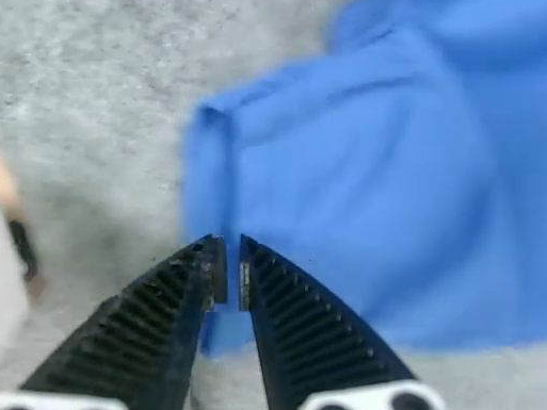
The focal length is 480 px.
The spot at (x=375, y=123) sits 5.2 in from the camera.
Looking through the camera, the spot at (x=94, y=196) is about 5.9 in away.
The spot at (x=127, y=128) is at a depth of 5.4 in.
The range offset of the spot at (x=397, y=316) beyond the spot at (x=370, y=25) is 1.2 in.
